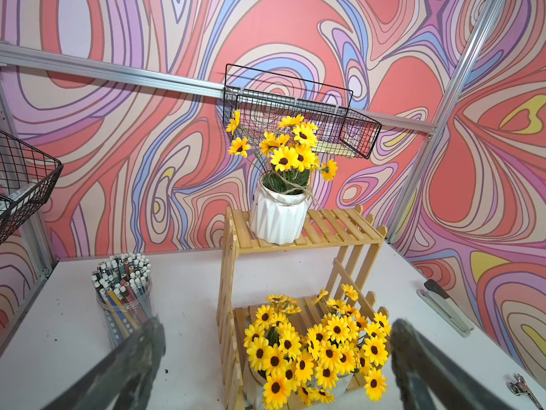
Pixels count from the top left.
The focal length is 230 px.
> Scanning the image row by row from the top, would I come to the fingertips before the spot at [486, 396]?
yes
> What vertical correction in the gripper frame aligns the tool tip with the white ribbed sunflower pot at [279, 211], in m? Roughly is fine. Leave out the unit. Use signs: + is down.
0.08
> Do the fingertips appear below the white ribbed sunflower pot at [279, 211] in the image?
yes
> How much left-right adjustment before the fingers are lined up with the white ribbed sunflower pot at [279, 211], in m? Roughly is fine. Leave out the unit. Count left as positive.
-0.01
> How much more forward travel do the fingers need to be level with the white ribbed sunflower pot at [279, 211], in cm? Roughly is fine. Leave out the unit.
23
